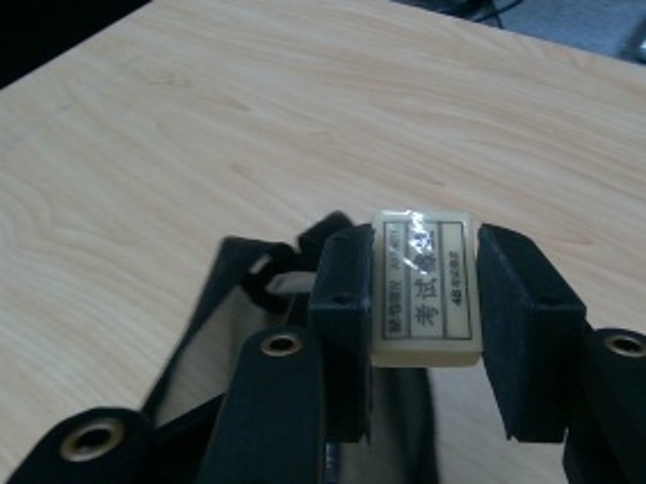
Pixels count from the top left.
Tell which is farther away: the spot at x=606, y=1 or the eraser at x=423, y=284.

The spot at x=606, y=1.

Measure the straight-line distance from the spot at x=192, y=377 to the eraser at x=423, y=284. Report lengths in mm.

Approximately 201 mm.

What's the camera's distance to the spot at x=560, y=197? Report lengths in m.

Approximately 0.300 m.

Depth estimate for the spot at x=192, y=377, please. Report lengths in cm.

Approximately 26.8 cm.

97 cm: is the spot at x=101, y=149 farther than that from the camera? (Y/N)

N.

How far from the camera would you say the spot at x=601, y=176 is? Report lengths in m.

Approximately 0.304 m.

